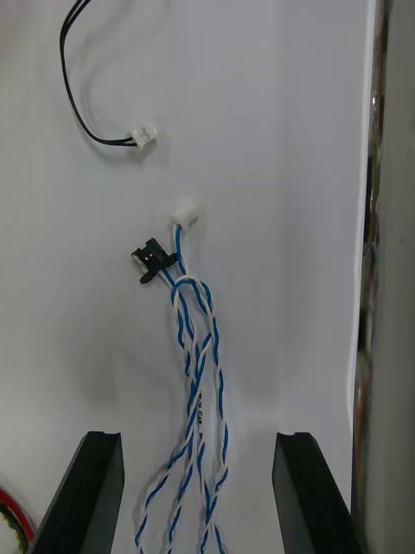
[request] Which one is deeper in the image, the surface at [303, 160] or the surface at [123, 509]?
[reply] surface at [123, 509]
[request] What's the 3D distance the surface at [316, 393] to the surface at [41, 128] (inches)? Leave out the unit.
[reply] 4.8
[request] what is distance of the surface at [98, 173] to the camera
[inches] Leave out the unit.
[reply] 4.0
